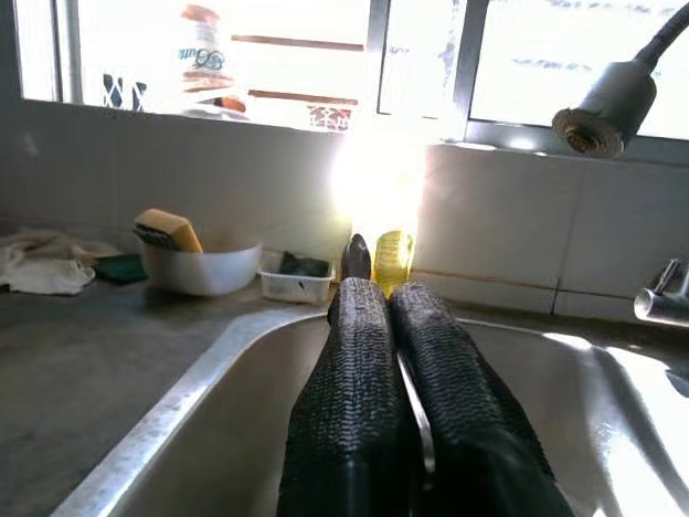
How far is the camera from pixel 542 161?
52.3cm

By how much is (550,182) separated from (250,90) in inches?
19.38

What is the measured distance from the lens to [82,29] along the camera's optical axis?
67.0 centimetres

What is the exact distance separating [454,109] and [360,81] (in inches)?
5.42

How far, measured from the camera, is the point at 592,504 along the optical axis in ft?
1.557

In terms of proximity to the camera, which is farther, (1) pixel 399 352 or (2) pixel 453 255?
(2) pixel 453 255

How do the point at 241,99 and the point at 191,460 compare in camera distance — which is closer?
the point at 191,460

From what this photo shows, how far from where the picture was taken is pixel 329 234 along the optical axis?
57.6 cm

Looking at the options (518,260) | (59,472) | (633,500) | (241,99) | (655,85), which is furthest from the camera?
(241,99)

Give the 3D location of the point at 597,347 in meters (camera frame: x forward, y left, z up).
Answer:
(0.486, -0.276, -0.097)

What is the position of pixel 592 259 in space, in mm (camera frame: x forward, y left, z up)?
(539, -300, -1)

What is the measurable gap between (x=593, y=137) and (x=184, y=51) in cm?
66.1

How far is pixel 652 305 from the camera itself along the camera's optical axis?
1.387 ft

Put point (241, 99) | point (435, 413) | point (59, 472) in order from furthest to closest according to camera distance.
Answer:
point (241, 99) > point (59, 472) > point (435, 413)

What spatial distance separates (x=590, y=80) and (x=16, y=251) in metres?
0.646

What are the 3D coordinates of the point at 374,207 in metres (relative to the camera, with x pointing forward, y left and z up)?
(0.551, -0.038, 0.063)

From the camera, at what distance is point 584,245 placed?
0.536 m

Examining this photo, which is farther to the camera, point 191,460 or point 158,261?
point 158,261

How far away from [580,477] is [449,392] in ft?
1.754

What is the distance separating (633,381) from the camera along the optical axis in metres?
0.454

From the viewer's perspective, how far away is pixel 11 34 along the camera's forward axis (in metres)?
0.589

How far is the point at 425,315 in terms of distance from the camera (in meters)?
0.081
